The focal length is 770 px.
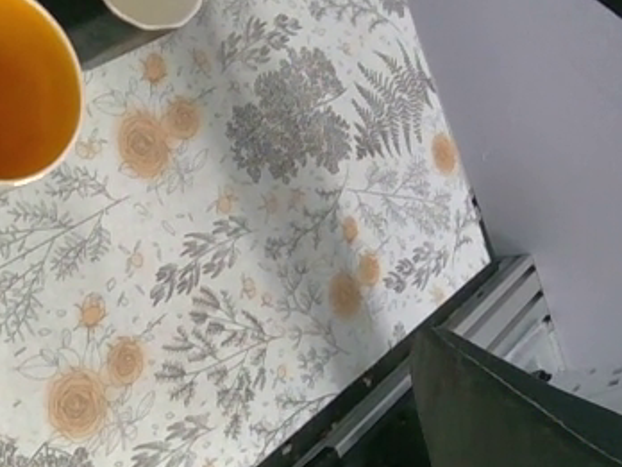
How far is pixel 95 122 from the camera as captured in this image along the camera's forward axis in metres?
0.470

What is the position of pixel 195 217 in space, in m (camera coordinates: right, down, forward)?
(-0.080, -0.011, 0.522)

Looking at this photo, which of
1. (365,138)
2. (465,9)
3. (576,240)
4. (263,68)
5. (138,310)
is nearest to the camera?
(138,310)

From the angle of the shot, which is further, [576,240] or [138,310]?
[576,240]

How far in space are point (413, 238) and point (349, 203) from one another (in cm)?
9.4

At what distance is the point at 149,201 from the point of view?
1.624ft

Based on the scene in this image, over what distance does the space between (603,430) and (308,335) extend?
49.8 centimetres

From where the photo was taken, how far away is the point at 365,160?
67.8 cm

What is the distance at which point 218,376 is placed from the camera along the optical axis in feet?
1.704

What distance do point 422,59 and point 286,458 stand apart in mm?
413

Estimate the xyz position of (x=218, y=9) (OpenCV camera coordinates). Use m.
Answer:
(-0.069, -0.166, 0.568)

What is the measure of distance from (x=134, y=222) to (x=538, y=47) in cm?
48.3

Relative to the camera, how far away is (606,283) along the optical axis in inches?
33.25

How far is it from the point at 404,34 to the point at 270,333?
0.346 m

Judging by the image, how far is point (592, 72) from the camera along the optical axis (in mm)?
769

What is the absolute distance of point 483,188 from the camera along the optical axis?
863 millimetres

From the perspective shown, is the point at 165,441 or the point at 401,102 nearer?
the point at 165,441

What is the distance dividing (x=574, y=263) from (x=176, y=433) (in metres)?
0.527

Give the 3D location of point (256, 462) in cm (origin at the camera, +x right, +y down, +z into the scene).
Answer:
(-3.9, 16.0, 53.6)

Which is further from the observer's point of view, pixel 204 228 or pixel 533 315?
pixel 533 315

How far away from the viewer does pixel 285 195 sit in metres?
0.595

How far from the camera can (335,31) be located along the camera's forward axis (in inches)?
26.43

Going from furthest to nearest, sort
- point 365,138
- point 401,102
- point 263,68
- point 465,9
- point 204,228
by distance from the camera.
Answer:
1. point 465,9
2. point 401,102
3. point 365,138
4. point 263,68
5. point 204,228
